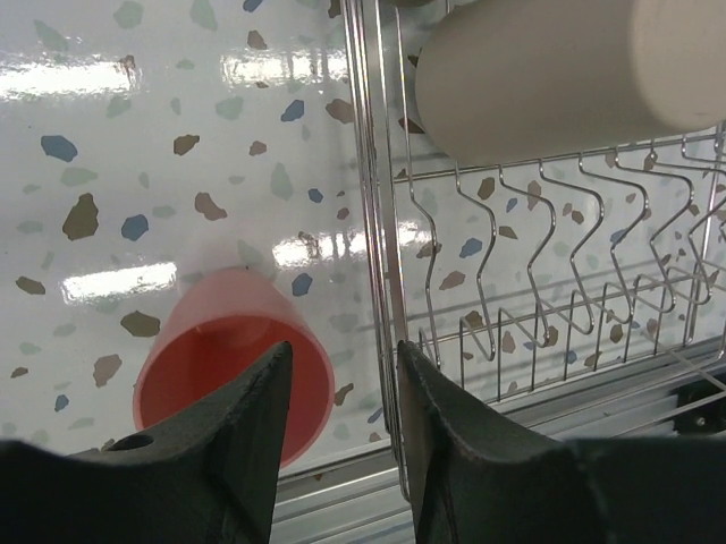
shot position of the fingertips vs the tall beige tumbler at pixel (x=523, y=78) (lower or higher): lower
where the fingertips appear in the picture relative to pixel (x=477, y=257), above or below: below
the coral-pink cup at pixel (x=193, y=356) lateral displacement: 9.0 centimetres left
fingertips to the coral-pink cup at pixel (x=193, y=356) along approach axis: 5.0 centimetres
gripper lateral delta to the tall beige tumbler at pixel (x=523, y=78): 6.6 centimetres right
